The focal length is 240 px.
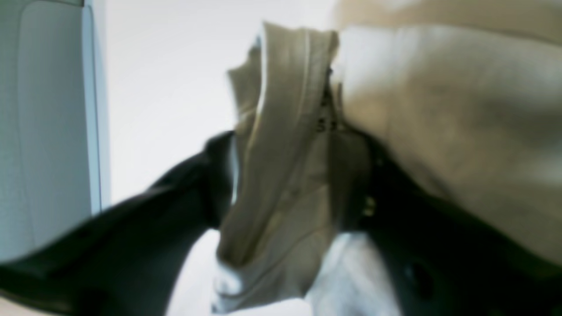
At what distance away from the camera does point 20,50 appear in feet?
1.276

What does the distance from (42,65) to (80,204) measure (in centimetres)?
29.8

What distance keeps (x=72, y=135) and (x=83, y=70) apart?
5.21 inches

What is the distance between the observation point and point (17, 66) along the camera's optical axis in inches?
15.51

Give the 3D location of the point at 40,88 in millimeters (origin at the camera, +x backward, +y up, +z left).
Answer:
(-424, 131, 445)

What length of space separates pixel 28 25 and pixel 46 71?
0.075 meters

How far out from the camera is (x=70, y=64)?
17.33 inches

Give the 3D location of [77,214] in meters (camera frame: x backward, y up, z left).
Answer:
(-0.542, -0.125, 0.478)

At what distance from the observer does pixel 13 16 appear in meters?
0.370

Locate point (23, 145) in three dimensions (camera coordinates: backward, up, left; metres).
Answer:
(-0.436, 0.028, 0.489)

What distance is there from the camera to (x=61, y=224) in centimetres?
52.6

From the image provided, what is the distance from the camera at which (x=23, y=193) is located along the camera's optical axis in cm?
46.1

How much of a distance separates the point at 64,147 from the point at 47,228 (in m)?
0.189

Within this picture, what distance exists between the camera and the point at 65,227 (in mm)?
532

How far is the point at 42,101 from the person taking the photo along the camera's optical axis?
43.1 cm

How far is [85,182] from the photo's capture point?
20.77 inches
